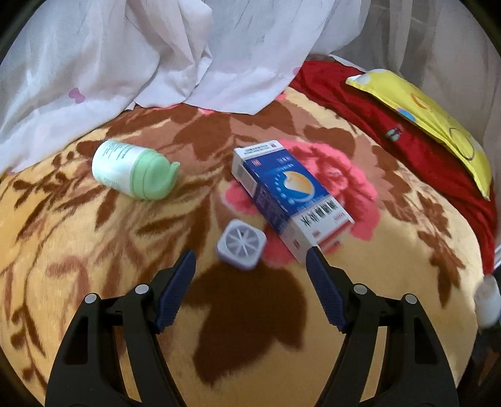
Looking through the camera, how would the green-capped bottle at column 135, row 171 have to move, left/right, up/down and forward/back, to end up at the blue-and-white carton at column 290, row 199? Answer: Right: 13 cm / down: 2 cm / forward: 1 cm
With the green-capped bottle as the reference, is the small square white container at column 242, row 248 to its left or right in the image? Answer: Right
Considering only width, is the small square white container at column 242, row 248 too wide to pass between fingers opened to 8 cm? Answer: No
